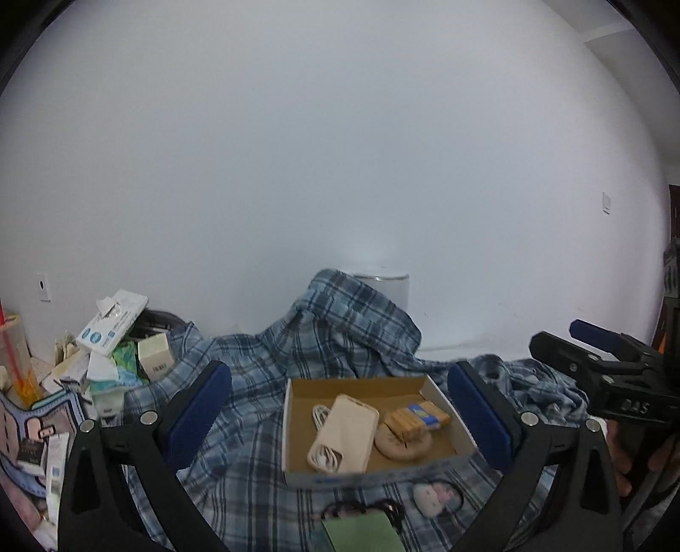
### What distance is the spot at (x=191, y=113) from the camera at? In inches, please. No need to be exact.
That's 16 inches.

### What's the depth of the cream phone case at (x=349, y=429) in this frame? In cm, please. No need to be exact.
Somewhere near 33 centimetres.

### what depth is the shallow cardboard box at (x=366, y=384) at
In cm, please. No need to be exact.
Estimated at 41 centimetres.

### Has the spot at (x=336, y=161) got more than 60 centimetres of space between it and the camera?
No

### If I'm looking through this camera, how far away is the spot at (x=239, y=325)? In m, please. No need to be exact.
The camera is 0.54 metres from the spot at (x=239, y=325).

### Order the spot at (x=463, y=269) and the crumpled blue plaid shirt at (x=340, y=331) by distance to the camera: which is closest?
The closer one is the crumpled blue plaid shirt at (x=340, y=331).

